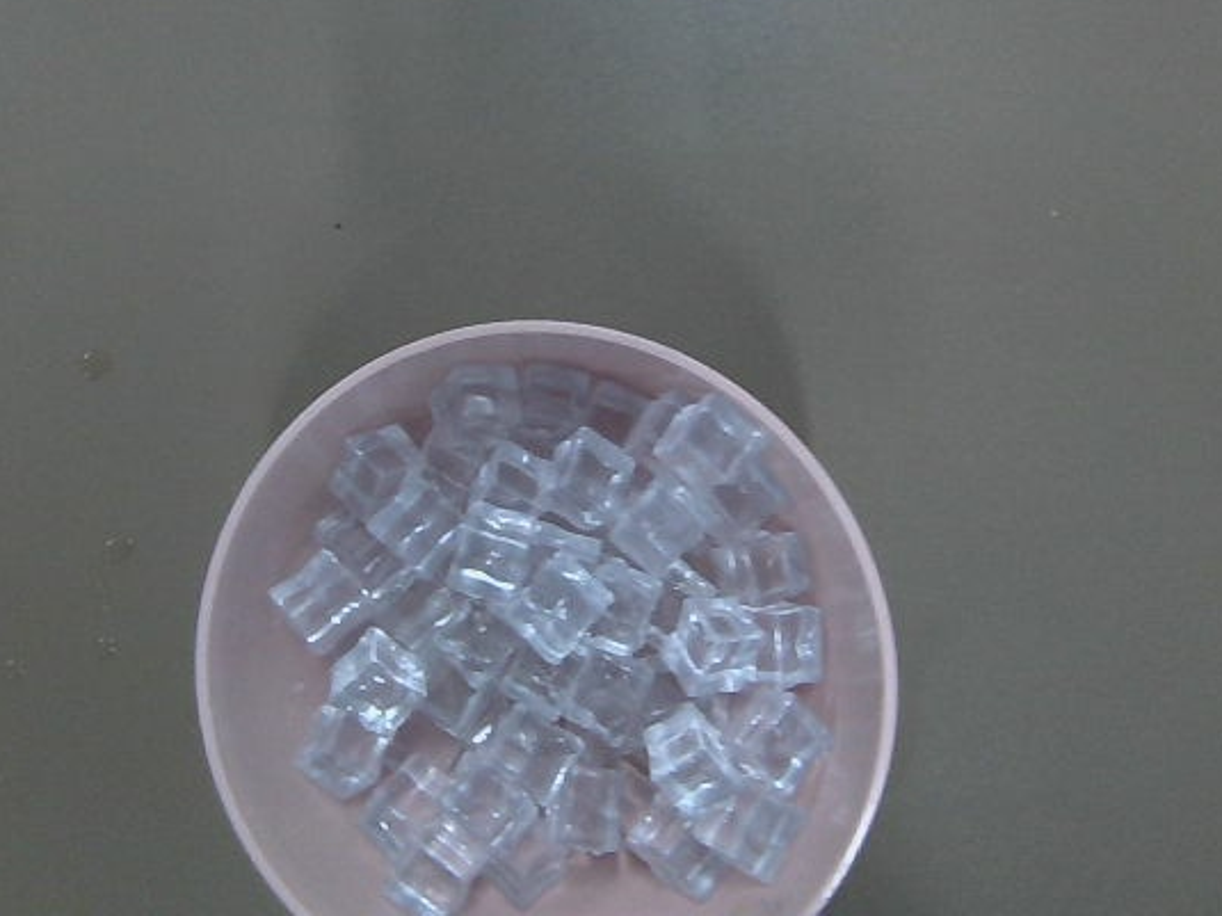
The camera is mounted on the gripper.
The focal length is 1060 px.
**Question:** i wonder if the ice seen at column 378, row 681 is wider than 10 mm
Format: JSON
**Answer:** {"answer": true}

